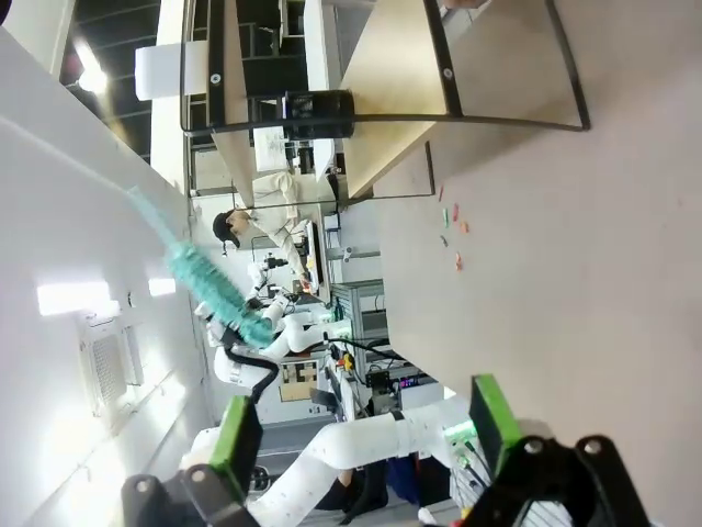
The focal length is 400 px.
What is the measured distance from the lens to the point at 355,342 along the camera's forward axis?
283.8 centimetres

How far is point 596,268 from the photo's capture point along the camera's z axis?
348 millimetres

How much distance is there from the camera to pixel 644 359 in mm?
281

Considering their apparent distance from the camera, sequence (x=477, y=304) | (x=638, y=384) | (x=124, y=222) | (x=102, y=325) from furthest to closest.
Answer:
1. (x=124, y=222)
2. (x=102, y=325)
3. (x=477, y=304)
4. (x=638, y=384)

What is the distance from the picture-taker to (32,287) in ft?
6.840

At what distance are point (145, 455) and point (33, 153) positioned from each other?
9.717 feet

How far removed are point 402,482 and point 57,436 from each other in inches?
94.68

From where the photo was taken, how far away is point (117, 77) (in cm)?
485.2

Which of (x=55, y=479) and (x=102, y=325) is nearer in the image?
(x=55, y=479)

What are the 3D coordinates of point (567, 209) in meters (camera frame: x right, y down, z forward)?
(0.243, -0.073, 0.385)

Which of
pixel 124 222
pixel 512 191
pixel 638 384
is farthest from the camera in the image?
pixel 124 222

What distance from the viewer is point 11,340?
68.77 inches

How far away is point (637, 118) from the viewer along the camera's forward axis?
25.3cm

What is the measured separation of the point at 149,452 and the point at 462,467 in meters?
3.701

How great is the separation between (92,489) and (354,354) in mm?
2265

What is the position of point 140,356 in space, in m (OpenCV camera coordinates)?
(-2.212, 0.873, 3.925)

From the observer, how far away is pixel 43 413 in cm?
192.4

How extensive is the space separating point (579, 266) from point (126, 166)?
4807 mm

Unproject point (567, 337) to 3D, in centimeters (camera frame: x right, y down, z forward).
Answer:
(25.8, 7.1, 40.8)

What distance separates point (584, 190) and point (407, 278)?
0.653 meters

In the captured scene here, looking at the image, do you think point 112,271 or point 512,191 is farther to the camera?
point 112,271

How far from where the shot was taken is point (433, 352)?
858 millimetres
